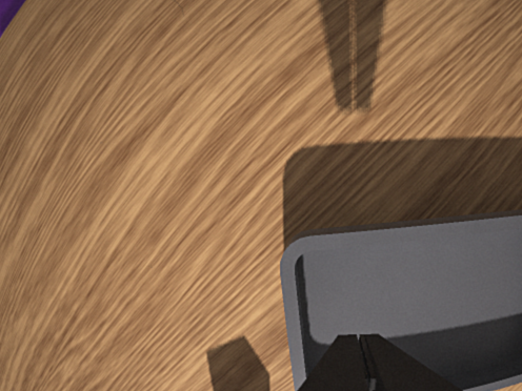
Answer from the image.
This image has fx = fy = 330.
**Move the end effector until it points at the spot at (113, 0) — how far in each direction, sideways and vertical, in inches? Round it. Just the number. Count left and down as positive.**
(6, -8)

**How far forward, along the gripper's axis, is the tray at (429, 293) from the tips of the jaws, in inches? Round it. Just the number.**
2

**How far apart are the fingertips and the spot at (12, 340), in inches? Round it. Just the number.**
12

**How should I move, left or right, to get my gripper in line with the tray at (429, 293)?**
right

